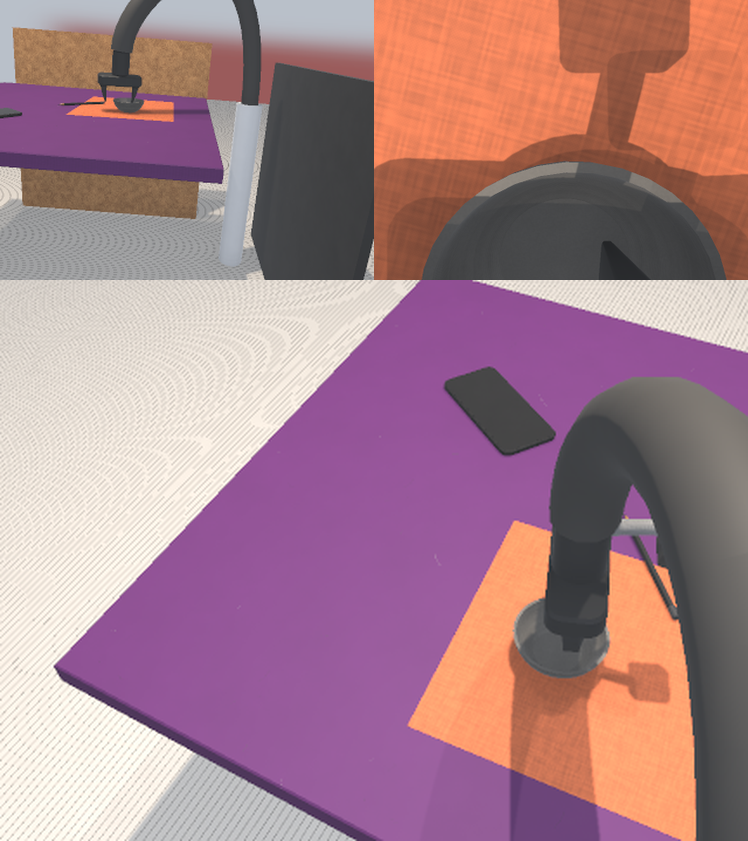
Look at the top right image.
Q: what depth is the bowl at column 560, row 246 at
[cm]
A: That's 15.2 centimeters.
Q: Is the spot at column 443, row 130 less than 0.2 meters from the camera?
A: Yes
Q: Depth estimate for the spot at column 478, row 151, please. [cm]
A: Looks like 14.6 centimeters.
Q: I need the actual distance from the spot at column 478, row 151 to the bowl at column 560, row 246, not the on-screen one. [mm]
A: Somewhere around 46 millimeters.
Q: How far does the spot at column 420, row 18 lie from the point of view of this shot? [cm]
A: Roughly 13.4 centimeters.
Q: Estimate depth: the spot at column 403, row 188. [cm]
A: 14.7 centimeters.
